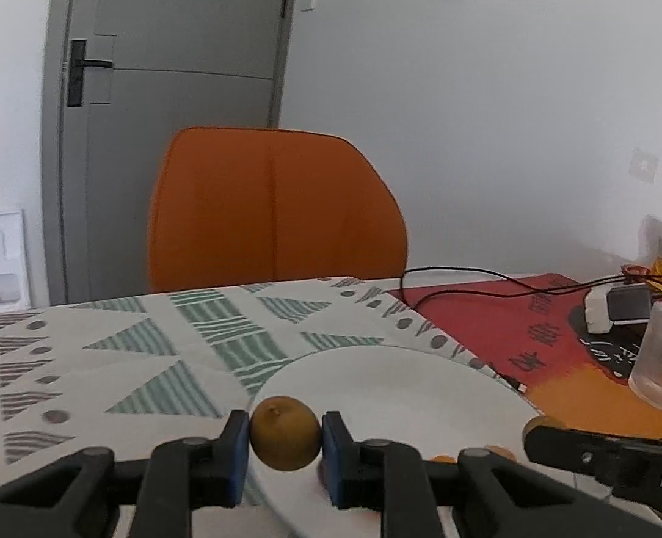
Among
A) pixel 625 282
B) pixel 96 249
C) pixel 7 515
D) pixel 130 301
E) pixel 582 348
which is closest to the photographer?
pixel 7 515

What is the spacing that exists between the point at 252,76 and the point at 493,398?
5.168ft

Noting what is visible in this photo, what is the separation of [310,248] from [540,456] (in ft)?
2.162

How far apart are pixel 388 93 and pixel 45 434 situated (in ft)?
3.901

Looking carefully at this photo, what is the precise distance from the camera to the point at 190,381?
0.316 meters

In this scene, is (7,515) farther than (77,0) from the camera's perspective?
No

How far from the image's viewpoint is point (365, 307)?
486mm

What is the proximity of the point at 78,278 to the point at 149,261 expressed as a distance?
1.083m

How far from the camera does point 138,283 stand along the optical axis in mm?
1599

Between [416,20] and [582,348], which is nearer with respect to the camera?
[582,348]

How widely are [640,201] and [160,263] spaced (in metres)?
0.804

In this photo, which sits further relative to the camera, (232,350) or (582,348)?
(582,348)

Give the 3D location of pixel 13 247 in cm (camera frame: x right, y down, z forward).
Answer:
(-107.2, -10.2, 127.8)

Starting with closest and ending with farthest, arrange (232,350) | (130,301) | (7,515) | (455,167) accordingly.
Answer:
1. (7,515)
2. (232,350)
3. (130,301)
4. (455,167)

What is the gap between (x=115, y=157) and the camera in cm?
141.3

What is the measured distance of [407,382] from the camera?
327 millimetres

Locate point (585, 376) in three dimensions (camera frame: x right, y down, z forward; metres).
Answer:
(0.288, 0.112, 0.443)

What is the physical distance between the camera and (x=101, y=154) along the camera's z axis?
1.381 meters

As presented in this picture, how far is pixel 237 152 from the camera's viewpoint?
732 mm

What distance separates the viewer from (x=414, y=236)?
1181 millimetres

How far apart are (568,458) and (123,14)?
5.360ft

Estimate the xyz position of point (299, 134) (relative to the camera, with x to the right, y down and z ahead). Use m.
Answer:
(-0.055, -0.251, 0.822)

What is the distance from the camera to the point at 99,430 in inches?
9.79
